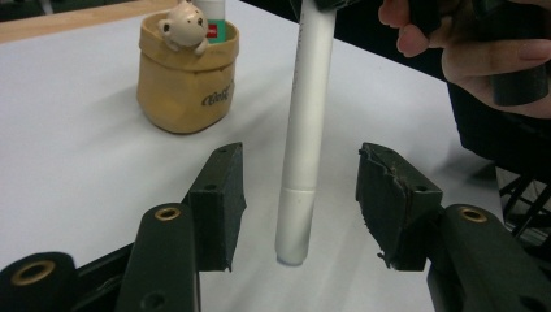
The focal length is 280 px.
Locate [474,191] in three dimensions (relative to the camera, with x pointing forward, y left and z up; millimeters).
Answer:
(269, -194, -35)

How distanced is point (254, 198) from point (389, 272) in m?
0.10

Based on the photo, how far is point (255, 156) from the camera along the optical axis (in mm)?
242

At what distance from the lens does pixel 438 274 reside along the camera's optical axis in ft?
0.22

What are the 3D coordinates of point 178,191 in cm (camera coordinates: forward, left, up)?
(19.9, 6.7, -2.5)

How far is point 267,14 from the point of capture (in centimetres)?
51.9

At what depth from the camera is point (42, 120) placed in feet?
0.73

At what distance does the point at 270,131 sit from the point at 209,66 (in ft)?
0.28

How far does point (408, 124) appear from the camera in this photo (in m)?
0.33

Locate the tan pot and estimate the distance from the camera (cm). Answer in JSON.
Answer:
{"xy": [185, 78], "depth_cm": 20.8}

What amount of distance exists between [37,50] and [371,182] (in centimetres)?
36.2

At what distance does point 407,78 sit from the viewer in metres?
0.43

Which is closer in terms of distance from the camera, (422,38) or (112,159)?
(422,38)

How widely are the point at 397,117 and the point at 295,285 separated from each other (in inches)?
9.94

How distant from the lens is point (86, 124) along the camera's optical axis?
229 millimetres

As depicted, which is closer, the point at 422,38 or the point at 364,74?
the point at 422,38

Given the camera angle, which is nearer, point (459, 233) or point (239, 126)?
point (459, 233)

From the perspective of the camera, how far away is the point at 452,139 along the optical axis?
33.1 cm
